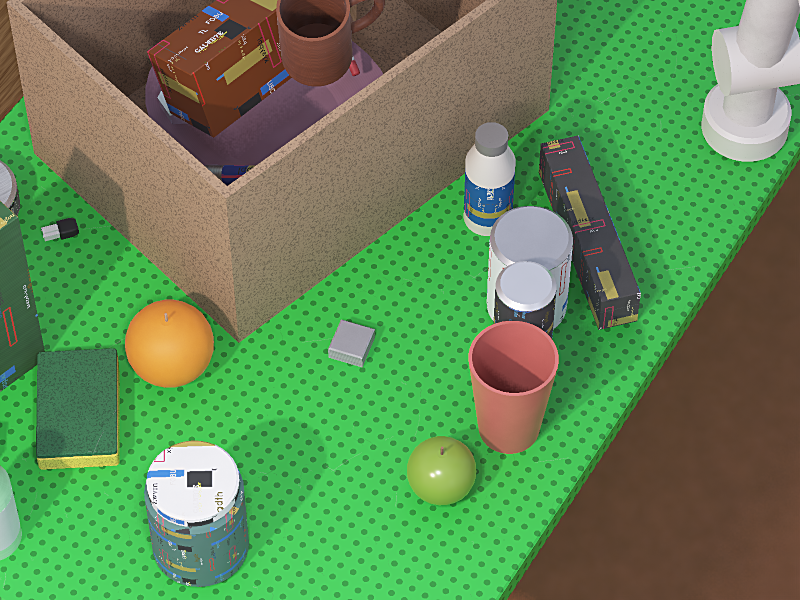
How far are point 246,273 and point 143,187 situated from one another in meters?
0.125

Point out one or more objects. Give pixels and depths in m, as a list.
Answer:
- cup (511,370): 2.338 m
- plug (61,229): 2.473 m

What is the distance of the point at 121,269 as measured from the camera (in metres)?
2.461

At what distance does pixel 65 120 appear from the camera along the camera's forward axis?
7.938 feet

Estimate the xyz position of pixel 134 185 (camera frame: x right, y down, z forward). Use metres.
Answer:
(-0.240, -0.103, 2.382)

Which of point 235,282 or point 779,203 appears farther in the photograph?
point 779,203

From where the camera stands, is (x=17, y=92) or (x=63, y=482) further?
(x=17, y=92)

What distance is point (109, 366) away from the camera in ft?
7.770

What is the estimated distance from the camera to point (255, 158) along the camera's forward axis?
2.470m

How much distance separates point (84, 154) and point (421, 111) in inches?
12.46

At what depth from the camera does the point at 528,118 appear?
2.549m

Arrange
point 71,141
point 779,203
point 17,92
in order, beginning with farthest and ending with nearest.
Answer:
point 779,203, point 17,92, point 71,141

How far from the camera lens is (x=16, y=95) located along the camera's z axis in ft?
10.372

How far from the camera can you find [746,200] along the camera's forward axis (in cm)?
250.7

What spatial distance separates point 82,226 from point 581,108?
498 mm

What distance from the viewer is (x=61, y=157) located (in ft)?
8.157

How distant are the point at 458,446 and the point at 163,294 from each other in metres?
0.338

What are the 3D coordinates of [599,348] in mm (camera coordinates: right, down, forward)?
(182, 44, 2411)
